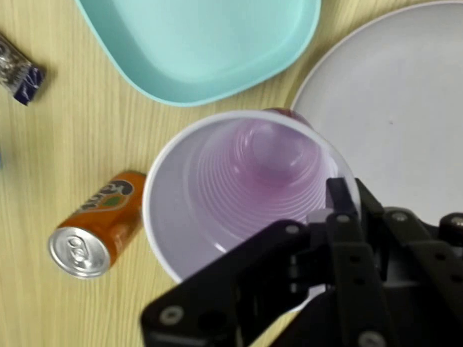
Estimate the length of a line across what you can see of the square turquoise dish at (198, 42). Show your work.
True size ~ 16.5 cm
Edges: (103, 47), (305, 47)
Apparent size = 305 - 103 = 202 px
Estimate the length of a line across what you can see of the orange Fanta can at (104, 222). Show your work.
True size ~ 5.4 cm
Edges: (86, 202), (125, 247)
Apparent size = sqrt((125 - 86)**2 + (247 - 202)**2) = 60 px
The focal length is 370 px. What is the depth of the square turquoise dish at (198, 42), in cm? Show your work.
Distance = focal length * true size / apparent size = 370 * 16.5 / 202 = 30.2 cm
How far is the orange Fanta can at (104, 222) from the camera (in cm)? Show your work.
Distance = focal length * true size / apparent size = 370 * 5.4 / 60 = 33.3 cm
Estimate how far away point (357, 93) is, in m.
0.329
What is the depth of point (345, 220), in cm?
12.7
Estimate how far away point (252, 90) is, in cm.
34.1
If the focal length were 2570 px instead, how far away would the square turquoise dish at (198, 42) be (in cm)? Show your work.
Distance = focal length * true size / apparent size = 2570 * 16.5 / 202 = 209.9 cm
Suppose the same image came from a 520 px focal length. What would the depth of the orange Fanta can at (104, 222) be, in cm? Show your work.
Distance = focal length * true size / apparent size = 520 * 5.4 / 60 = 46.8 cm
